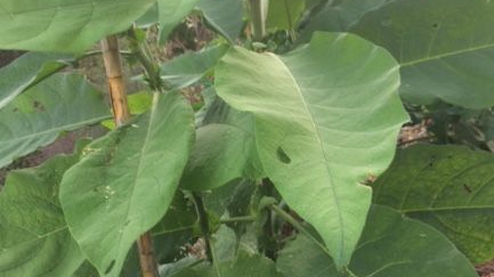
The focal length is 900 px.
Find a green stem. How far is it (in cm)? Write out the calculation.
Pixel: (203, 223)
Opposite edges: (195, 193), (211, 259)
Size in the image = sqrt((211 - 195)^2 + (259 - 193)^2) = 68 px
Actual size ≈ 10.2 cm
Depth = focal length * actual size / size in the image = 900 * 10.2 / 68 = 135.0 cm
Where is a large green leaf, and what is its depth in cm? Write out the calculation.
Pixel: (321, 125)
Opposite edges: (296, 50), (353, 251)
Size in the image = sqrt((353 - 296)^2 + (251 - 50)^2) = 209 px
Actual size ≈ 24.1 cm
Depth = focal length * actual size / size in the image = 900 * 24.1 / 209 = 103.8 cm
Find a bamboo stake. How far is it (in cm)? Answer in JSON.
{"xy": [112, 57], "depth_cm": 125.9}
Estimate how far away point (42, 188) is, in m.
1.317
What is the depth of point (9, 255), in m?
1.261
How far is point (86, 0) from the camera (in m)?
1.196
